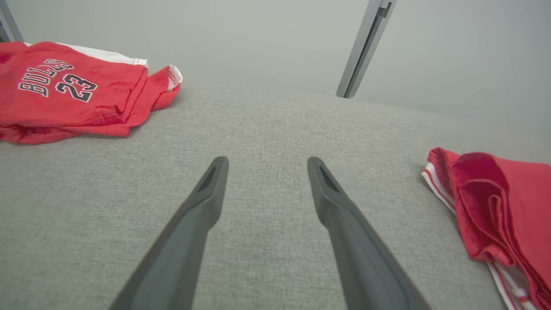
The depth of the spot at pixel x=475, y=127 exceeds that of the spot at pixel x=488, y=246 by 0.211 meters.
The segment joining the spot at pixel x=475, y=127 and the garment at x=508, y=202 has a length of 0.284 meters.
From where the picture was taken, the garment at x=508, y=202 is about 0.151 meters away.
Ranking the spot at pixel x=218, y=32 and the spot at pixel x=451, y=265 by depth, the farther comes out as the spot at pixel x=218, y=32.
